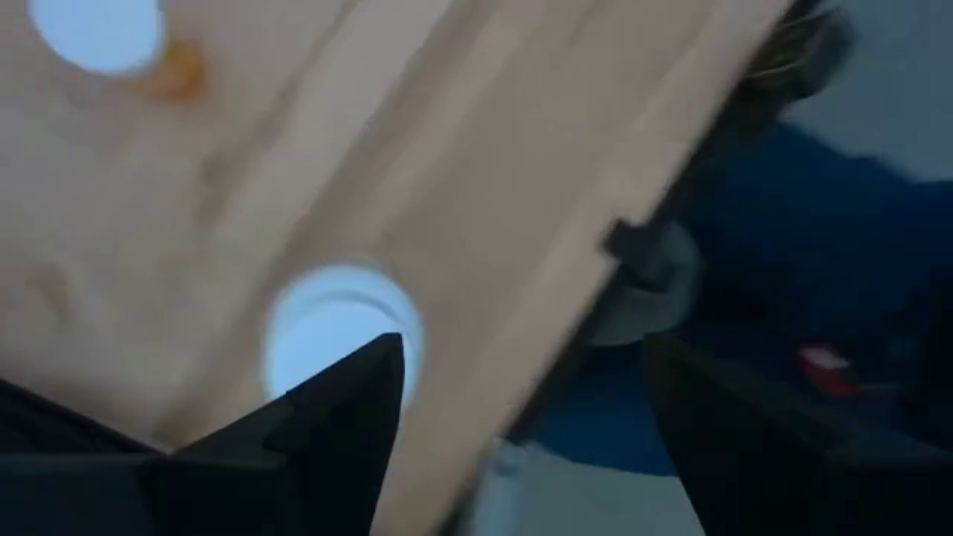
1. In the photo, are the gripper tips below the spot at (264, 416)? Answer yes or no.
No.
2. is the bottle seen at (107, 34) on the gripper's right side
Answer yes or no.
No.
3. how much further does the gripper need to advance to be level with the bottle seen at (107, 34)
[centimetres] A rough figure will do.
Something like 11 cm.
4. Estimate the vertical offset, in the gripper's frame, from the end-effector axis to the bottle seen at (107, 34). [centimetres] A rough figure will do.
It's 8 cm up.
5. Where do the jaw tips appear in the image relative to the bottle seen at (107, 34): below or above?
The jaw tips appear below the bottle seen at (107, 34) in the image.
